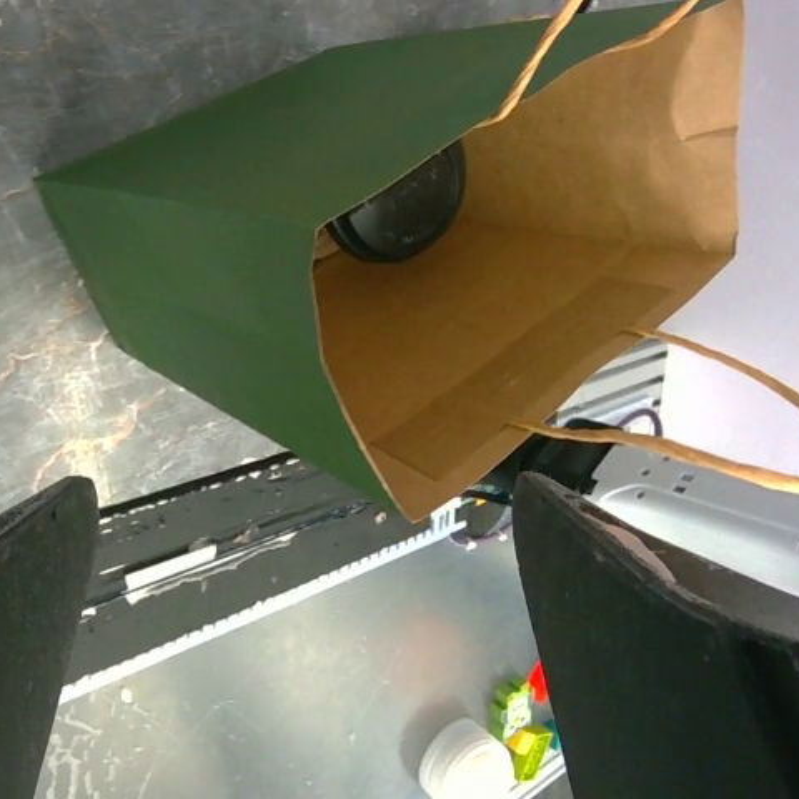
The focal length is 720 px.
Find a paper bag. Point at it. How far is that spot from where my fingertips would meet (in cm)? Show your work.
Where the fingertips would meet: at (301, 492), depth ≈ 14.9 cm
Paper bag: at (390, 365), depth ≈ 33.7 cm
Ahead = object depth − fingertip depth = 33.7 − 14.9 = 18.8 cm
Right of the fingertips ≈ 3.9 cm
Down from the fingertips ≈ -3.6 cm
Total distance = √(ahead² + right² + down²) = √(18.8² + 3.9² + (-3.6)²) = 19.5 cm
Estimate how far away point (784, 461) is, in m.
0.757
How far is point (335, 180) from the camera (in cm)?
20.9
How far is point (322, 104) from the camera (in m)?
0.313
